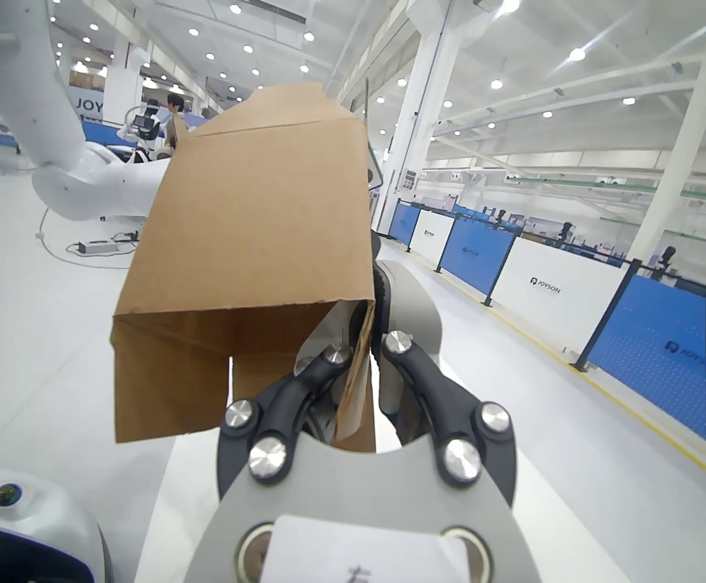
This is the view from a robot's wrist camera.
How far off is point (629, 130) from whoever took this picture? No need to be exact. The depth is 13 ft.
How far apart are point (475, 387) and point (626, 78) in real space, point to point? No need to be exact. About 16 ft, straight-line.
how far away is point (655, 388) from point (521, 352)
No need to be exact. They're about 4 ft apart.
